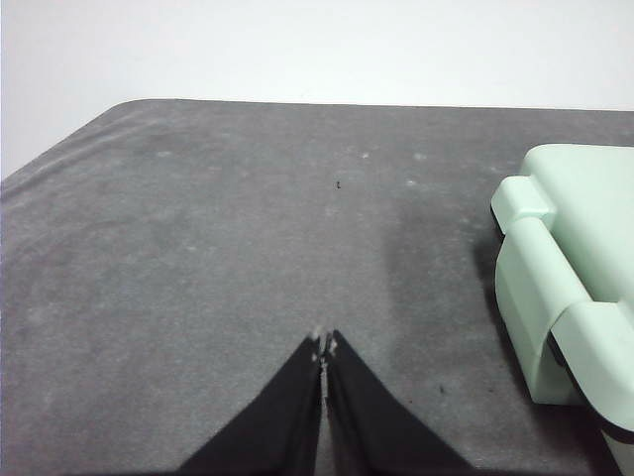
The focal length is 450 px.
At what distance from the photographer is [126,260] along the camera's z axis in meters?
0.353

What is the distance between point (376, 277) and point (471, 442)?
0.136 metres

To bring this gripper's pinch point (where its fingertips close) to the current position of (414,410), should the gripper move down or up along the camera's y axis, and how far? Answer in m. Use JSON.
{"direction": "down", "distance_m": 0.061}

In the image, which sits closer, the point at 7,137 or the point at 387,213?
the point at 387,213

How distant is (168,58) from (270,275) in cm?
48.3

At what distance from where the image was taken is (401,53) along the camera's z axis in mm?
652

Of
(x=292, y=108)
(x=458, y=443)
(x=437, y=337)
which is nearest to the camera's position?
(x=458, y=443)

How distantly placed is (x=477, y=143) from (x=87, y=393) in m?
0.485

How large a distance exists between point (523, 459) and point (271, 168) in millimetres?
369

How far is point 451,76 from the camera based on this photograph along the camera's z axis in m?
0.666

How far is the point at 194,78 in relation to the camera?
26.90 inches

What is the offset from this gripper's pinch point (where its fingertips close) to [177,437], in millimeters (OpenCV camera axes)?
(-74, 70, 103)

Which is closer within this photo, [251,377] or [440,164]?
[251,377]

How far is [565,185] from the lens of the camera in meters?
0.261

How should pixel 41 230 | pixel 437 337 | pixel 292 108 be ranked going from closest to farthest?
pixel 437 337 → pixel 41 230 → pixel 292 108

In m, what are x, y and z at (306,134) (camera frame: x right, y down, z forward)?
(-0.023, -0.135, 0.584)

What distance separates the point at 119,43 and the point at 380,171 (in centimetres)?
45.2

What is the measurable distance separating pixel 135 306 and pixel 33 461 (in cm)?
11.1

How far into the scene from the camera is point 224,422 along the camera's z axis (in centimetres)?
23.3

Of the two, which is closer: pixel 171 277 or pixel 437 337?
pixel 437 337

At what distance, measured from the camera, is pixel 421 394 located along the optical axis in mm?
247

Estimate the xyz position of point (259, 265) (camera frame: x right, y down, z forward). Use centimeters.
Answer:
(-5.0, 2.1, 34.6)

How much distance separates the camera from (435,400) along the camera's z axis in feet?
0.799

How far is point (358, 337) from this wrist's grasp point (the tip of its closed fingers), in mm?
163

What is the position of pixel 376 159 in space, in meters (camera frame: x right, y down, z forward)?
(0.060, -0.091, 0.514)

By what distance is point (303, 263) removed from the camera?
1.143 ft

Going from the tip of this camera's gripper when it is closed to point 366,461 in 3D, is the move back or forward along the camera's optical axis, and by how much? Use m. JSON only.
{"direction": "back", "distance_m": 0.055}
